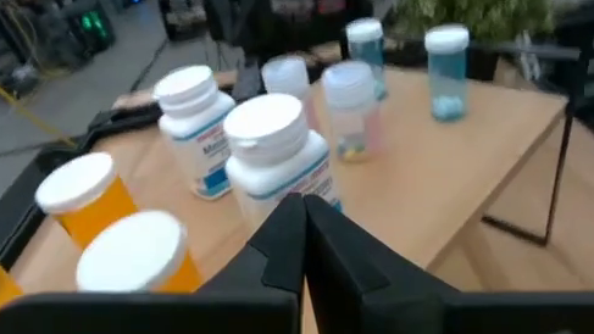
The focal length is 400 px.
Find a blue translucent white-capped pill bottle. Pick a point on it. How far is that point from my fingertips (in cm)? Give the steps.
Where the fingertips would meet: pixel (306, 216), depth ≈ 11.0 cm
Blue translucent white-capped pill bottle: pixel (447, 39), depth ≈ 25.3 cm
Forward = object depth - fingertip depth = 25.3 - 11.0 = 14.3 cm
Right of the fingertips ≈ 10.4 cm
Down from the fingertips ≈ -8.9 cm
Total distance = √(forward² + right² + down²) = √(14.3² + 10.4² + (-8.9)²) = 19.8 cm
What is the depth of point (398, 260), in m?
0.068
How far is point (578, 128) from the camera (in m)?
0.450
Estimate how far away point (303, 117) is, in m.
0.189
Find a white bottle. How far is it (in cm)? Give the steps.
Position in the image: (279, 161)
Edge pixels: (226, 168), (327, 146)
Span in the image = √((327 - 226)² + (168 - 146)²) = 103 px
True span ≈ 5.2 cm
Distance from the camera = focal length × true span / span in the image = 400 × 5.2 / 103 = 20.2 cm
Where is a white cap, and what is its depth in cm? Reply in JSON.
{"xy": [133, 255], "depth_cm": 16.0}
